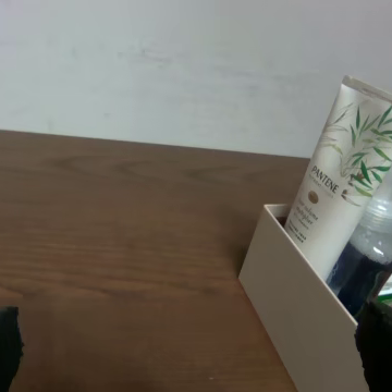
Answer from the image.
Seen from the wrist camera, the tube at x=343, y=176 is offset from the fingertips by 11cm right.
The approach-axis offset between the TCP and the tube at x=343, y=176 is 16cm.
